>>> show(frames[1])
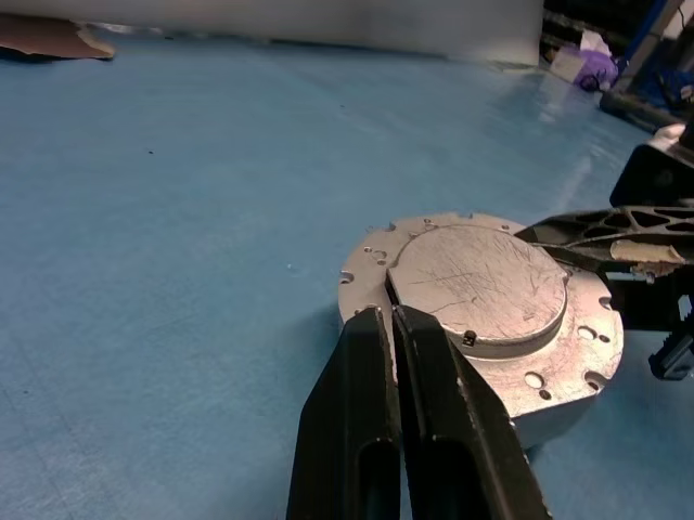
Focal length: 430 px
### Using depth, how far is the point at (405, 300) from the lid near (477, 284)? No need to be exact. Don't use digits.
Twenty-four millimetres

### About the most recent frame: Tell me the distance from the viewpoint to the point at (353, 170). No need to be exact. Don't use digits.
Two hundred ninety-nine millimetres

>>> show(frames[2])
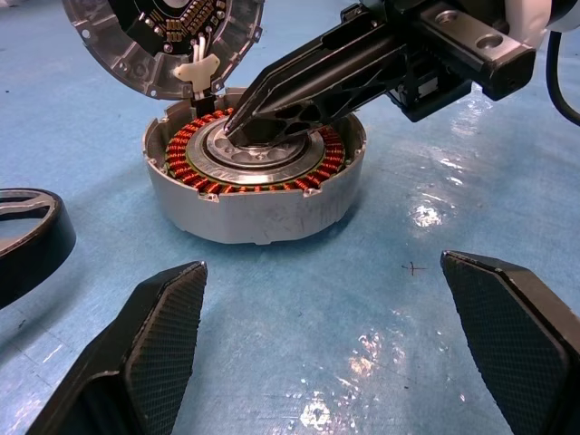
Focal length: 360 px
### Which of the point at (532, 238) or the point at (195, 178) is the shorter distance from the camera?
The point at (195, 178)

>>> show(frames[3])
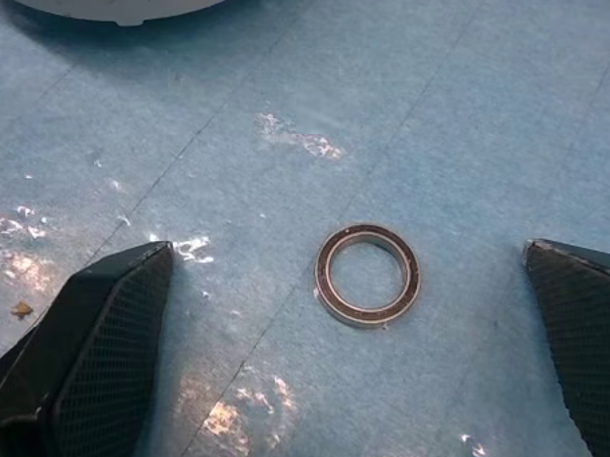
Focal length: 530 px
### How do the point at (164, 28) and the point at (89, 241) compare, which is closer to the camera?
The point at (89, 241)

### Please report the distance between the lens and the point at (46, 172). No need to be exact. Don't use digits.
One hundred thirteen millimetres

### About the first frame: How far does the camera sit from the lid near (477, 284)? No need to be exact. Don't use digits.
One hundred twenty-eight millimetres

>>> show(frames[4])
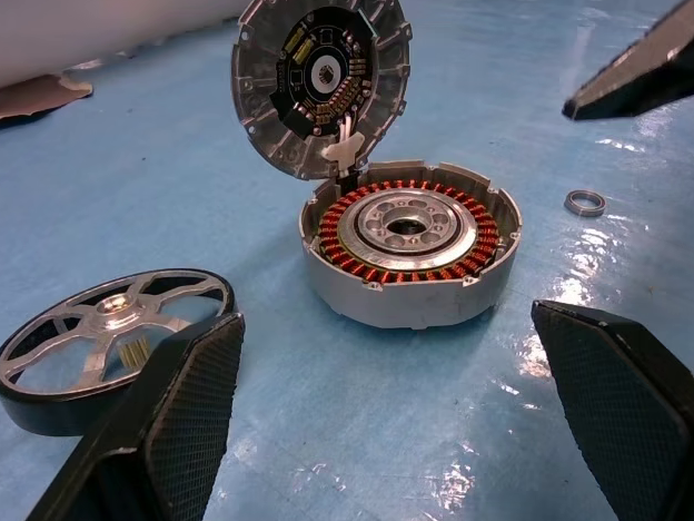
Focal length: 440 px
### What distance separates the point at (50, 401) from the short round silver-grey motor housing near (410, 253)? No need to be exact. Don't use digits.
One hundred thirty millimetres

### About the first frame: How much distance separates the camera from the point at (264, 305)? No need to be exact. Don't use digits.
One hundred eighty millimetres

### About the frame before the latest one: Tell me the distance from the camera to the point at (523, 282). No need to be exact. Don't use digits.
One hundred nine millimetres

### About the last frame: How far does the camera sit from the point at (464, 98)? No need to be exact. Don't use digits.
Three hundred sixty-five millimetres

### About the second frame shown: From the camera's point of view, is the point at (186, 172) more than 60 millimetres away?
Yep

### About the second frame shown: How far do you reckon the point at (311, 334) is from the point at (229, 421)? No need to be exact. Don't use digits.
Thirty-eight millimetres

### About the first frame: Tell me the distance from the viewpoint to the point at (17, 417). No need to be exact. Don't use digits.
One hundred twenty-one millimetres

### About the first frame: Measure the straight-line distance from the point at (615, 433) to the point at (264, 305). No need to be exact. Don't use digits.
One hundred fifty-nine millimetres

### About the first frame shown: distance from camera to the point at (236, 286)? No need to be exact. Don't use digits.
One hundred eighty-four millimetres

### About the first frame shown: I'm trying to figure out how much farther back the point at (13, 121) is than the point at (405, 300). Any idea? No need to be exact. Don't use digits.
One hundred thirteen millimetres

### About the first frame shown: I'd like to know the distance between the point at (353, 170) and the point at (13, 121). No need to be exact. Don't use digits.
Two hundred one millimetres

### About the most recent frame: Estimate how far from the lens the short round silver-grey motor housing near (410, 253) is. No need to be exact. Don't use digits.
One hundred seventy-six millimetres

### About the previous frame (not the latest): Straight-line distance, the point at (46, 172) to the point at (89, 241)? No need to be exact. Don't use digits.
Twenty millimetres

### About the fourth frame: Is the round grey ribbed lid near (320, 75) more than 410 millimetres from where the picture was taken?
Nope

